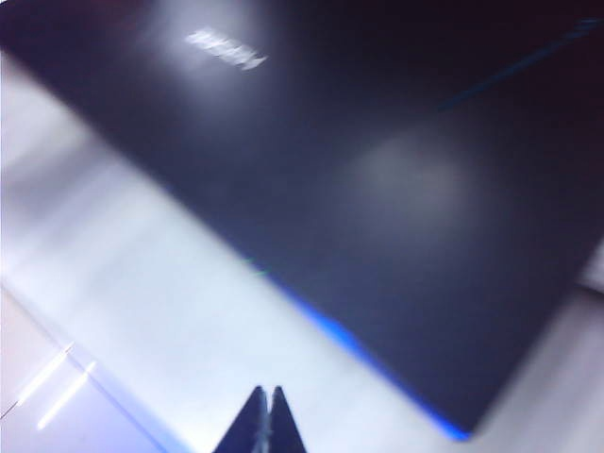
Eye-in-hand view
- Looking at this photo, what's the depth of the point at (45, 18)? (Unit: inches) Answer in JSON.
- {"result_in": 10.7}
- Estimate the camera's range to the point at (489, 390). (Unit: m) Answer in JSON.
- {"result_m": 0.114}
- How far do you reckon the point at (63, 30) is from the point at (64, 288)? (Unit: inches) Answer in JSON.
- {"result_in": 6.1}
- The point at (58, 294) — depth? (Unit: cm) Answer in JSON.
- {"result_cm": 21.4}
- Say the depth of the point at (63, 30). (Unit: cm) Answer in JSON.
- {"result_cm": 25.8}
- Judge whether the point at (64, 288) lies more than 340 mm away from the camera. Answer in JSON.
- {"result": false}
